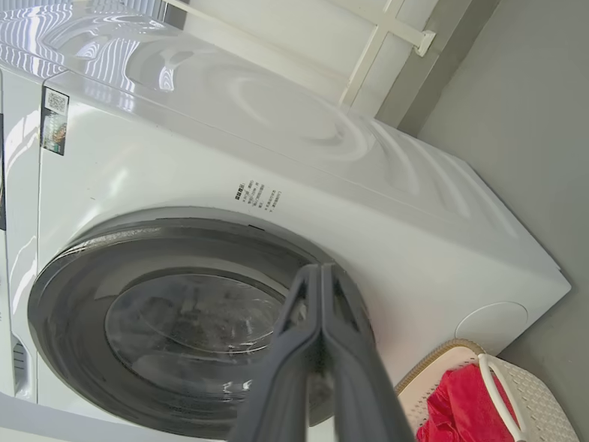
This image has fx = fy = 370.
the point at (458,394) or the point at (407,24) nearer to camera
the point at (458,394)
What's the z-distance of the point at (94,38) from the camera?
481mm
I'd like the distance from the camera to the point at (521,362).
547mm
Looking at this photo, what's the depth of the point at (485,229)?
486mm
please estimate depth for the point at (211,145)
383mm
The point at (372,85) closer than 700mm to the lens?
no
